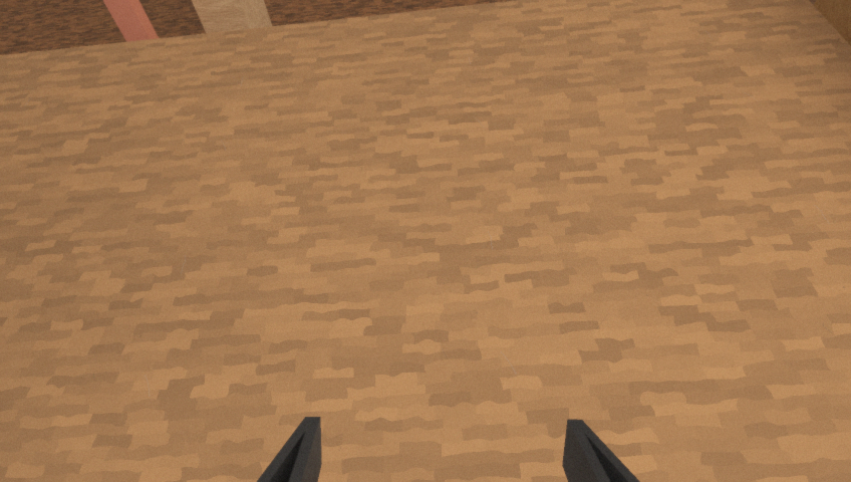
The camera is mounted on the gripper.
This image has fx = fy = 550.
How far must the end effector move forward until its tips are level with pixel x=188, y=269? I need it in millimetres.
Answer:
351
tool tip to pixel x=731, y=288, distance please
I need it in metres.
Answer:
0.368
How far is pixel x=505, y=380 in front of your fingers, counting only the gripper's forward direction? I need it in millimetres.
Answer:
232
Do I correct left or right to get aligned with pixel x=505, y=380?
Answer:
right
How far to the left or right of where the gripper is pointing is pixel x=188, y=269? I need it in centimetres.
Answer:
21.1 to the left
